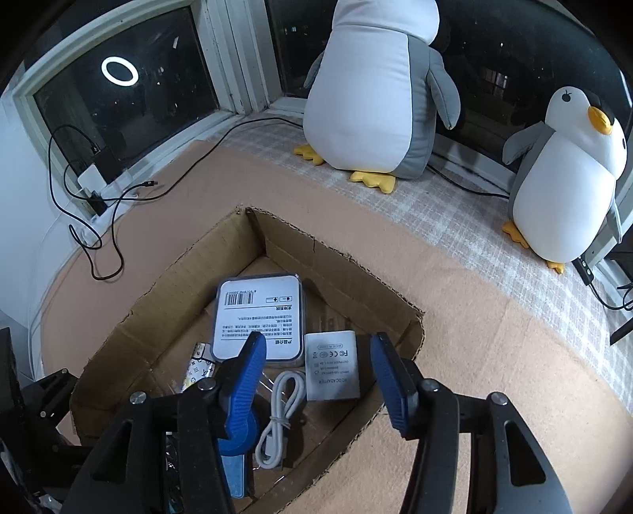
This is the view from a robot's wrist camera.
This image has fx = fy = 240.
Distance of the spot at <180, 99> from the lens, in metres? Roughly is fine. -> 0.37 meters
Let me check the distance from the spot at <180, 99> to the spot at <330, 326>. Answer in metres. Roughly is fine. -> 0.56 meters
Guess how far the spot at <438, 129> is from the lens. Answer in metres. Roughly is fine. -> 0.30 meters
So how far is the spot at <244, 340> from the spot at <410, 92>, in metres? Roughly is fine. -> 0.28 meters
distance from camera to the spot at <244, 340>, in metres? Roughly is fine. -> 0.16 meters
